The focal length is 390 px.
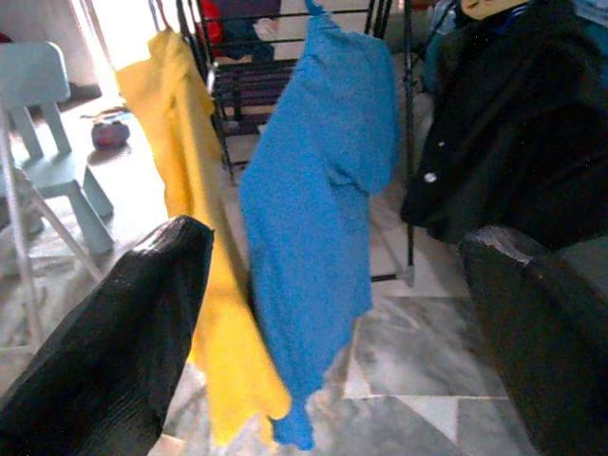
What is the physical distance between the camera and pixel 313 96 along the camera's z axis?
0.399 metres

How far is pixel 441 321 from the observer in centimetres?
101.6

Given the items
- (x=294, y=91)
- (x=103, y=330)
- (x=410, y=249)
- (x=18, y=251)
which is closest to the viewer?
(x=103, y=330)

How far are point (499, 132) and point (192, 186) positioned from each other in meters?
0.378

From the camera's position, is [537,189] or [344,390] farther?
[344,390]

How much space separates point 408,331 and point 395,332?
0.116ft

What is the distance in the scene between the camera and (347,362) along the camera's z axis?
943mm

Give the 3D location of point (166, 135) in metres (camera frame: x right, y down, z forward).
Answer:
(-0.149, -0.095, 0.420)

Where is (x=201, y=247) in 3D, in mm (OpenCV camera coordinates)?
(-24, 6, 90)

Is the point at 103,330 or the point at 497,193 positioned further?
the point at 497,193

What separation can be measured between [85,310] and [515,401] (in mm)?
82

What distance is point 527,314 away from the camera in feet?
0.238

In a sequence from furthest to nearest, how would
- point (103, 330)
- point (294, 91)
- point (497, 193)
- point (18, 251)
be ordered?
point (18, 251) > point (497, 193) > point (294, 91) > point (103, 330)

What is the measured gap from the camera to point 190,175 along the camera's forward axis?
0.393 metres

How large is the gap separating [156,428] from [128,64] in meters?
0.447

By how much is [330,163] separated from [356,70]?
112 millimetres

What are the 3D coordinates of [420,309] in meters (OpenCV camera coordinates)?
(0.318, 0.235, 1.055)

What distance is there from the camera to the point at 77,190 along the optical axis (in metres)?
1.165

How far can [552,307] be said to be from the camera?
0.215 feet

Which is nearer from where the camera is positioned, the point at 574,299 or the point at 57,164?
the point at 574,299

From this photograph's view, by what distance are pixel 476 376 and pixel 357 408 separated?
290 mm

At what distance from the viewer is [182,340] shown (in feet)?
0.266

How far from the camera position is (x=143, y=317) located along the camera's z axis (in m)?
0.063
